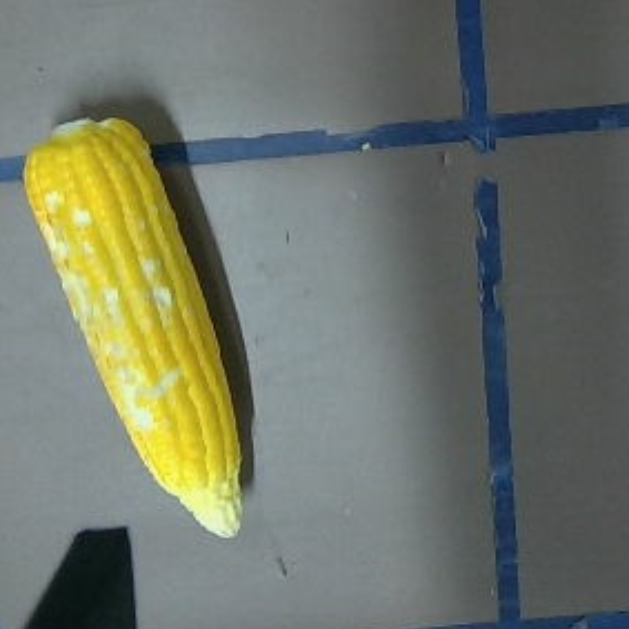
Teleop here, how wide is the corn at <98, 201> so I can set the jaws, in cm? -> 4.3
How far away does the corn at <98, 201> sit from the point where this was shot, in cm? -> 35.2
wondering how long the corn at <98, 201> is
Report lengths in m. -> 0.172
